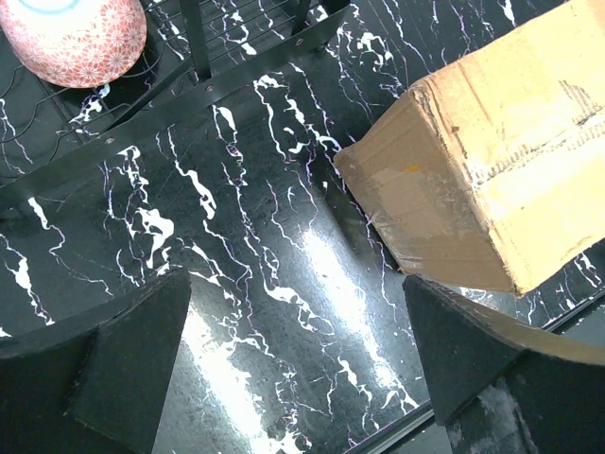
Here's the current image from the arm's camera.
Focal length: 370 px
### How much extra distance from the camera does point (x=298, y=389) have compared with point (x=574, y=29)? Answer in cm.
12.7 centimeters

### In this picture, how far from the camera is point (x=118, y=368)? Answer in cm.
8.9 centimeters

### What distance is there between point (x=298, y=389) and point (x=2, y=209)? Answer in cm.
31.4 centimeters

### point (x=165, y=108) vs point (x=142, y=437), which is further away
Point (x=165, y=108)

### Say the depth of point (x=2, y=209). Answer in cm.
31.0 centimeters

### Judging from the image, how far is point (x=165, y=108) from point (x=407, y=44)? Answer in cm.
28.2 centimeters

### What's the camera depth reading for point (x=407, y=44)? Answer in cm.
42.0 centimeters

